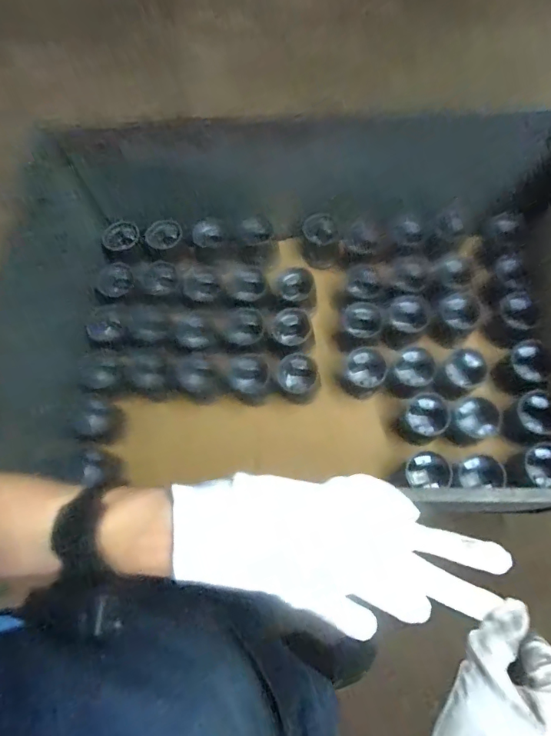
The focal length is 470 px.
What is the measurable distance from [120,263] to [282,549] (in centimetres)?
101.3

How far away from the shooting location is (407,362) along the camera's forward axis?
1.02m

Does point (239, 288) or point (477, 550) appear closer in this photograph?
point (477, 550)

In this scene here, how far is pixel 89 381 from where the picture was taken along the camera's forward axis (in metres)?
1.11

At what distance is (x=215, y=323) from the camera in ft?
3.72

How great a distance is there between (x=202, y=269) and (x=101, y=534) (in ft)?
3.18

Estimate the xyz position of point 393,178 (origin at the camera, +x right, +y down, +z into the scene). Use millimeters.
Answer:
(287, -457, 1127)

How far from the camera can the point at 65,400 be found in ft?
3.63

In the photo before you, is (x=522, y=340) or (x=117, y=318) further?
(x=117, y=318)

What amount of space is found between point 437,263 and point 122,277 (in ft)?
2.53

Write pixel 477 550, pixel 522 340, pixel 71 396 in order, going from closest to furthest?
pixel 477 550
pixel 522 340
pixel 71 396

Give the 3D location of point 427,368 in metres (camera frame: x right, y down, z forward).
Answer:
(0.332, 0.000, 1.002)

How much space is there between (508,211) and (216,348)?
29.44 inches

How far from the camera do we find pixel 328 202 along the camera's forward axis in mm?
1177

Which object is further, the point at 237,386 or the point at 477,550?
the point at 237,386

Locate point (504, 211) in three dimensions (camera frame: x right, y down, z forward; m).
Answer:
(0.532, -0.362, 1.068)

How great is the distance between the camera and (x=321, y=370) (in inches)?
44.21

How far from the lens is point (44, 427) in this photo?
3.589 ft

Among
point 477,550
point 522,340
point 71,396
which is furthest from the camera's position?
point 71,396

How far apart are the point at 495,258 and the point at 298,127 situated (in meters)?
0.54

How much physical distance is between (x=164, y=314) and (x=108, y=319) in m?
0.13

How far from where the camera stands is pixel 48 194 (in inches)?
40.90

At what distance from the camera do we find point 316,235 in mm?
1213
